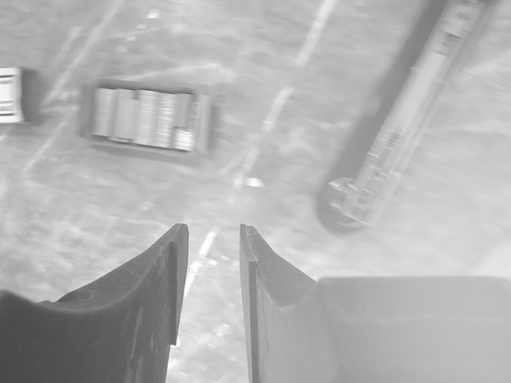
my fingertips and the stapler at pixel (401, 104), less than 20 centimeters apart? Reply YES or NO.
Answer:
YES.
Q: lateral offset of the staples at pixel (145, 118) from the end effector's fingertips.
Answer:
Roughly 4.7 centimeters left.
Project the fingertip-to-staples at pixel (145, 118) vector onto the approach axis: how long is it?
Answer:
The staples at pixel (145, 118): 9.7 centimeters.
